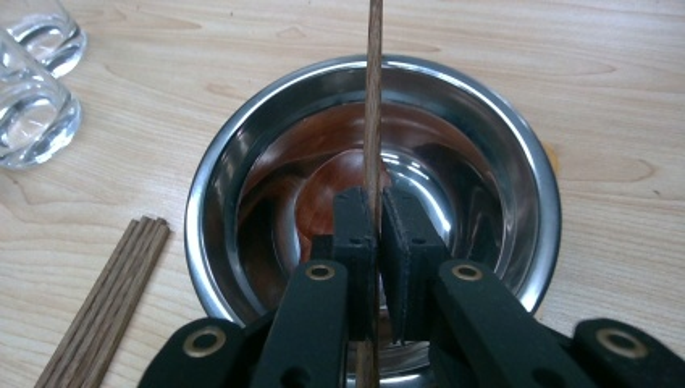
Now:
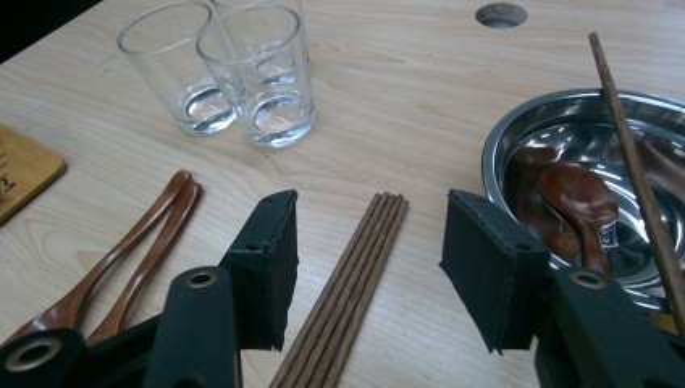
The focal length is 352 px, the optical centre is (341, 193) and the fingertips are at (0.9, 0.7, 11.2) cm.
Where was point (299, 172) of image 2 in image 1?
[52, 198]
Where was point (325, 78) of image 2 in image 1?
[103, 60]
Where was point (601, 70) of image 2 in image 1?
[372, 25]
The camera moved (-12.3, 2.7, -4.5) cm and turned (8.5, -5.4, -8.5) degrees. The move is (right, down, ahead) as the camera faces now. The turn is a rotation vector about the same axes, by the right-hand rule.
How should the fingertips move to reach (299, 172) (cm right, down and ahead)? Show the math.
Match in image 1: (52, 198)
Lens distortion: small
Without the rotation = (52, 198) rotated by (-8.5, 5.4, 8.5) degrees = (101, 210)
Shift in x = 101 - 299 = -198 px
Pixels from centre = 101 - 341 = -240 px
Depth = (focal length * move right - pixels from centre * move ahead) / shift = (352 * (-12.3) - (-240) * (-4.5)) / (-198) = (-4329.6 - 1080) / (-198) = -5409.6 / (-198) = 27.3 cm
Right of the camera = (x - centre x) * depth / focal length = (299 - 341) * 27.3 / 352 = -3.3 cm
Down from the camera = (y - centre y) * depth / focal length = (172 - 193) * 27.3 / 352 = -1.6 cm
Offset = (right, down, depth) - fingertips = (-3.3, -1.6, 27.3) - (0.9, 0.7, 11.2) = (-4.2, -2.3, 16.1) cm
Between the fingers? no
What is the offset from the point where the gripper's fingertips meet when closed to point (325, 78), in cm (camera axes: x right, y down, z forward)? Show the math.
Match in image 1: (103, 60)
Lens distortion: small
Without the rotation = (103, 60) rotated by (-8.5, 5.4, 8.5) degrees = (174, 94)
Shift in x = 174 - 325 = -151 px
Pixels from centre = 174 - 341 = -167 px
Depth = (focal length * move right - pixels from centre * move ahead) / shift = (352 * (-12.3) - (-167) * (-4.5)) / (-151) = (-4329.6 - 751.5) / (-151) = -5081.1 / (-151) = 33.6 cm
Right of the camera = (x - centre x) * depth / focal length = (325 - 341) * 33.6 / 352 = -1.5 cm
Down from the camera = (y - centre y) * depth / focal length = (78 - 193) * 33.6 / 352 = -11.0 cm
Offset = (right, down, depth) - fingertips = (-1.5, -11.0, 33.6) - (0.9, 0.7, 11.2) = (-2.4, -11.7, 22.4) cm
Between the fingers? no
